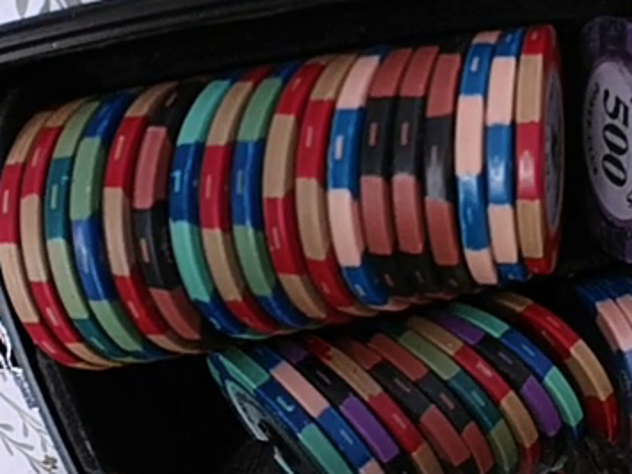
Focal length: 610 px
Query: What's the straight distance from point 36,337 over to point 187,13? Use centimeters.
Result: About 4.6 centimeters
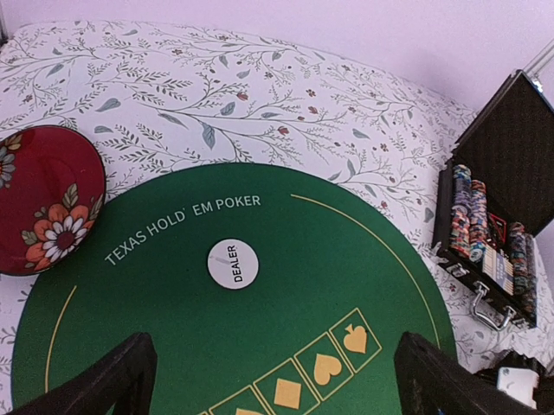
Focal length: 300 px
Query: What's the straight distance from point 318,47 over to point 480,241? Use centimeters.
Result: About 44.2 centimeters
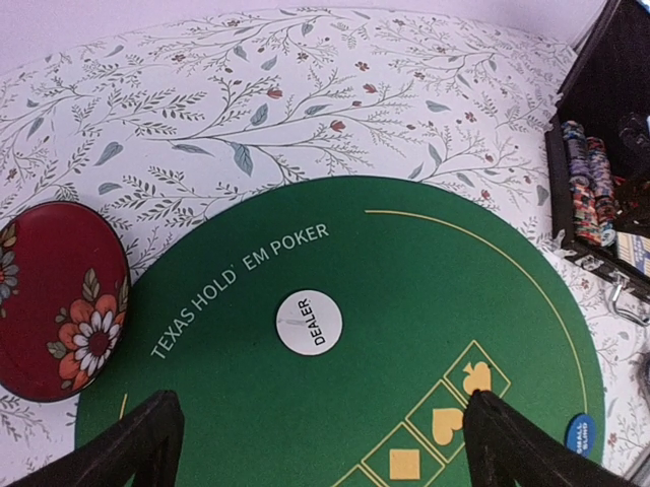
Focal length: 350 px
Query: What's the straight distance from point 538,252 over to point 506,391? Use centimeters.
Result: About 14.7 centimeters
